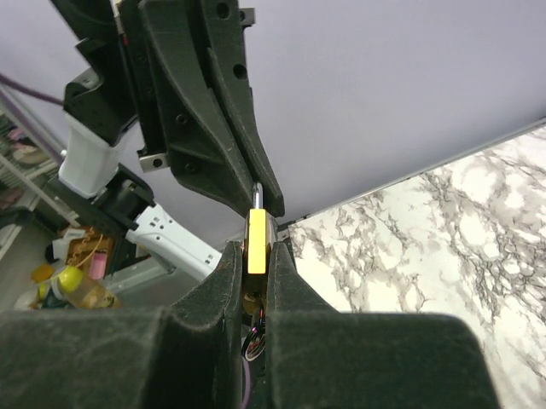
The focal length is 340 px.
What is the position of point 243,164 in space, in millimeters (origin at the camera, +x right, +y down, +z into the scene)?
(-16, -21, 165)

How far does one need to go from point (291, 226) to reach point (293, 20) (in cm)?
44.8

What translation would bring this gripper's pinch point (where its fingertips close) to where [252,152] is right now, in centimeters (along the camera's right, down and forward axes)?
(-0.6, -4.6, 1.9)

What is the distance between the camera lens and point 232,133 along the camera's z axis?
0.571 feet

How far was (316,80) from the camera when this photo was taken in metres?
0.660

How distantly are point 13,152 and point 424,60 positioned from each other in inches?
94.42

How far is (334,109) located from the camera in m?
0.703

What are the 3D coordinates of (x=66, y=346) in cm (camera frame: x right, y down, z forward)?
(-2.0, 1.3, 3.2)

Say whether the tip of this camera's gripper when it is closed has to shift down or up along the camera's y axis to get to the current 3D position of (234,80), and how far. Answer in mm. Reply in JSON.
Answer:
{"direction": "up", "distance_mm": 87}

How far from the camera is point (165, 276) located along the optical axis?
0.892m

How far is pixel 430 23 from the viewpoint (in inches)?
24.46

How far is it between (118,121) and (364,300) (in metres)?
0.504

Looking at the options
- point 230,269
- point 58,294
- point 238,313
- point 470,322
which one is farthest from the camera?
point 58,294

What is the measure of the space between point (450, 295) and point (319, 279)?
0.787 ft

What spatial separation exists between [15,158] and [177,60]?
251.5cm

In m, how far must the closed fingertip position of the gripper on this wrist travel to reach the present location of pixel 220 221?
0.726

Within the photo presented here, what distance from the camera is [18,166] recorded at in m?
2.131

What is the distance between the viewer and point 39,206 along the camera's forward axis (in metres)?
2.374

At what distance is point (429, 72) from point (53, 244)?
237.4 centimetres

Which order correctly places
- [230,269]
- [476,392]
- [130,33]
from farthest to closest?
[130,33]
[230,269]
[476,392]

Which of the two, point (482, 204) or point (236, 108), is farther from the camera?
point (482, 204)

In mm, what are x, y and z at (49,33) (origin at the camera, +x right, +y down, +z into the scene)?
(-376, -289, 552)

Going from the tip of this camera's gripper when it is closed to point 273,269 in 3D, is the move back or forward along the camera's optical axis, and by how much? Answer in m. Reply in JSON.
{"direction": "back", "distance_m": 0.042}

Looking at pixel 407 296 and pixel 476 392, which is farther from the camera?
pixel 407 296

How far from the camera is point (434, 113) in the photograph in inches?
29.19

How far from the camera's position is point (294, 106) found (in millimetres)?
687

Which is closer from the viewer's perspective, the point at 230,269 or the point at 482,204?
the point at 230,269
